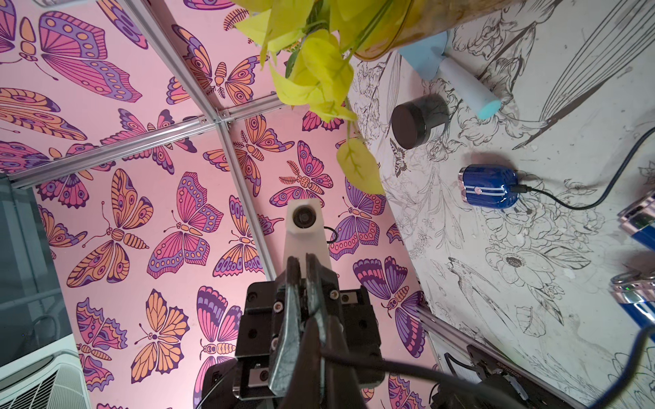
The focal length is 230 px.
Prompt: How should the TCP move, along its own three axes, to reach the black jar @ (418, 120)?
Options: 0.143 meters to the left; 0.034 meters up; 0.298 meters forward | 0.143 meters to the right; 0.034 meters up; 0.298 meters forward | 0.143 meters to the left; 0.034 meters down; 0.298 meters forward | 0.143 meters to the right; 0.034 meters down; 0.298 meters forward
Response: 0.143 meters to the right; 0.034 meters up; 0.298 meters forward

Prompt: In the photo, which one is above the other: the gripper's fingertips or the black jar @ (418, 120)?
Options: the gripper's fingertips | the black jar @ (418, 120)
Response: the black jar @ (418, 120)

